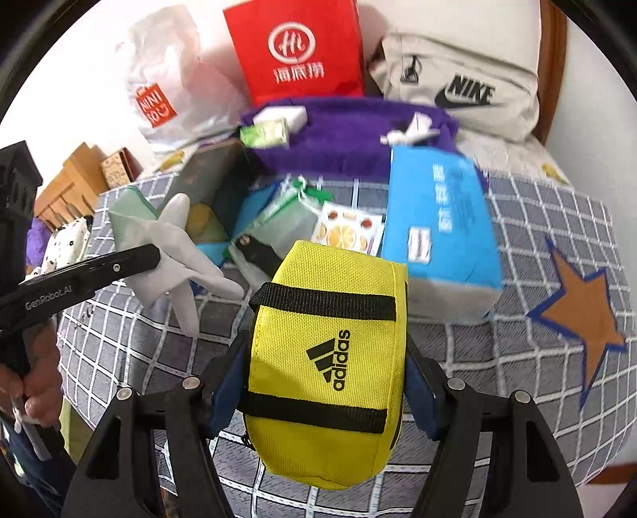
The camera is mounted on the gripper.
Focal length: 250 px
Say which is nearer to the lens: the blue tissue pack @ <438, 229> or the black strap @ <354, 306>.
The black strap sits closer.

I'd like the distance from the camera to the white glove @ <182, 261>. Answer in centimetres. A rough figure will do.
16 centimetres from the camera.

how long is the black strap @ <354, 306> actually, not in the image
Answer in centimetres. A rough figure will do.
I'd put the black strap @ <354, 306> at 6 centimetres.

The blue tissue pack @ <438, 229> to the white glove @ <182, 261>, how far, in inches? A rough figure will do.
7 inches or so.

